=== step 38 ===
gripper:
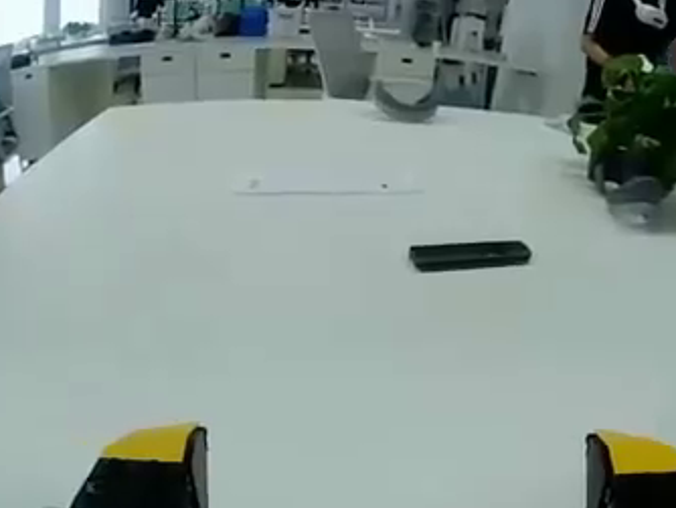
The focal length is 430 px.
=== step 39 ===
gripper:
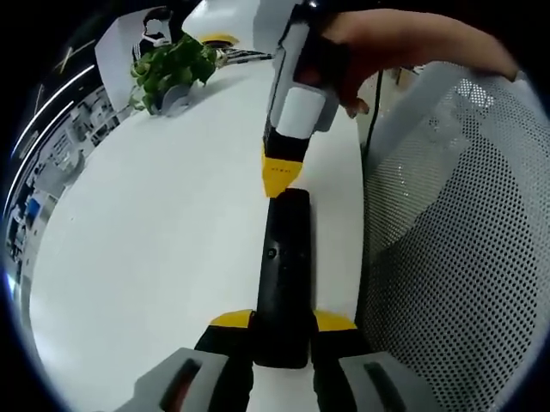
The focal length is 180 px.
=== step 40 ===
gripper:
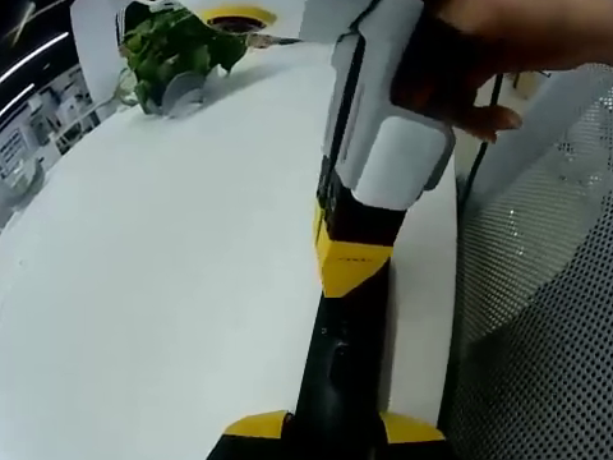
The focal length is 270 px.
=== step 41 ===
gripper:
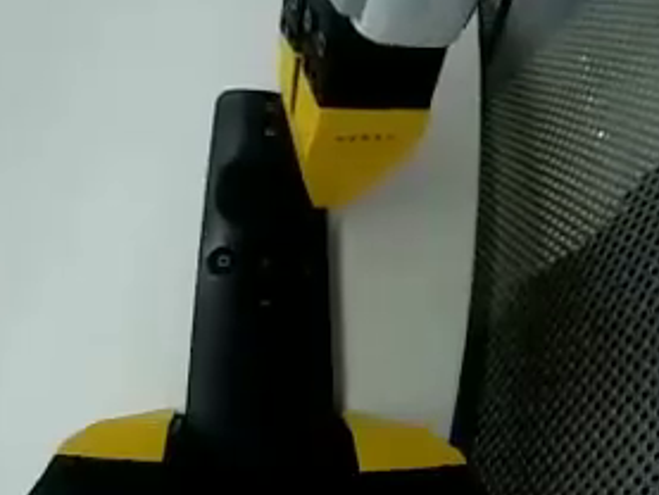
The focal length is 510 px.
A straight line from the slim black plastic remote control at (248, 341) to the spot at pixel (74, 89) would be 13.9 centimetres long.
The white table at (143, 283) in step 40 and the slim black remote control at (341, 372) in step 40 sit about 17.0 centimetres from each other.
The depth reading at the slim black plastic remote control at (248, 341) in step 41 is 12.2 centimetres.
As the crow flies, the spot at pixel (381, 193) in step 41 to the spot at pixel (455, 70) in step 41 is 7.7 centimetres.
